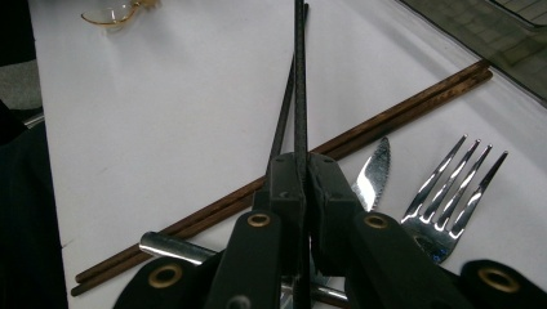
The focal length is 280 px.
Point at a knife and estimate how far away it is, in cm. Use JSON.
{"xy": [367, 187], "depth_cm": 14.1}
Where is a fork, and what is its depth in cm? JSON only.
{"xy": [435, 237], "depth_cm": 12.5}
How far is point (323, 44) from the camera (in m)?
0.196
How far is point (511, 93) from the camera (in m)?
0.157
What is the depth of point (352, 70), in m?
0.181
